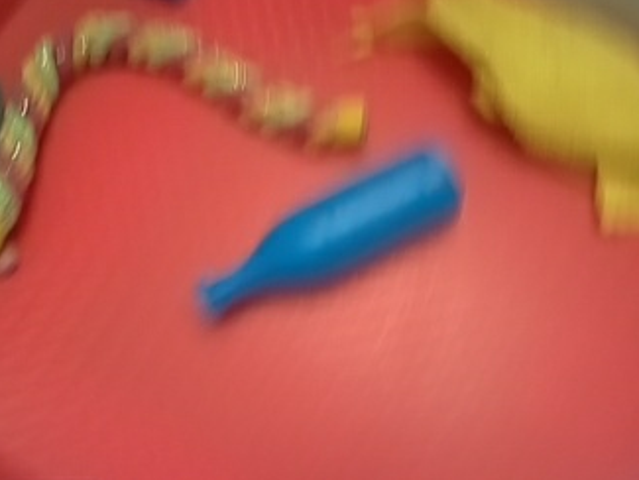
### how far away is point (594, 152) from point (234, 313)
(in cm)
about 17.0 cm

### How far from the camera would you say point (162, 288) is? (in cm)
about 28.0 cm

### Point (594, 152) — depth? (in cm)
about 27.8 cm

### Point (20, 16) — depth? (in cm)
about 31.5 cm

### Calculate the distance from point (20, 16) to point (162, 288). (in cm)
about 15.0 cm

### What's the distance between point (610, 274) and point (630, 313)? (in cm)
about 1.9 cm

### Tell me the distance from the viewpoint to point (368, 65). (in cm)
about 30.0 cm

